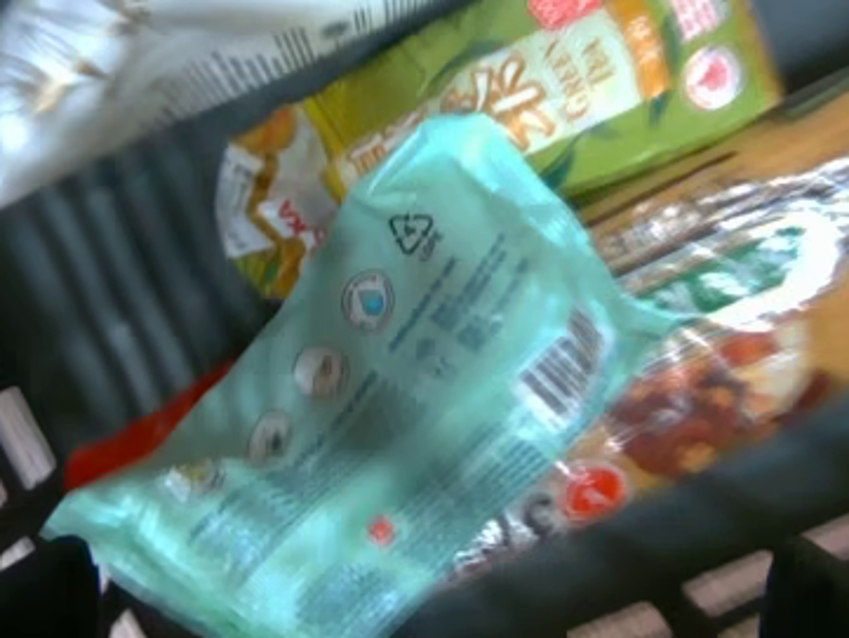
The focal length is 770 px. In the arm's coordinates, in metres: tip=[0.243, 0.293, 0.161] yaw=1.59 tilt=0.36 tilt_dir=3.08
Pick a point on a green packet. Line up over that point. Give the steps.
Green packet: pixel (455, 342)
Where the gripper would land: (405, 433)
Error right in the image ≈ 0.010 m
Error up in the image ≈ 0.021 m
Image right, in the arm's axes = (cos(yaw), sin(yaw)) = (cos(1.59), sin(1.59)) = (-0.019, 1.000)
Image up, in the arm's axes = (-sin(yaw), cos(yaw)) = (-1.000, -0.019)
Move = error right * image right + error up * image up = 0.010 * (-0.019, 1.000) + 0.021 * (-1.000, -0.019) = (-0.021, 0.010) m
New position = tip + move = (0.243, 0.293) + (-0.021, 0.010) = (0.222, 0.303) m
Distance to move = sqrt((-0.021)^2 + 0.010^2) = 0.023 m
Lined up already (within 0.02 m)? 0.023 >= 0.02, so no
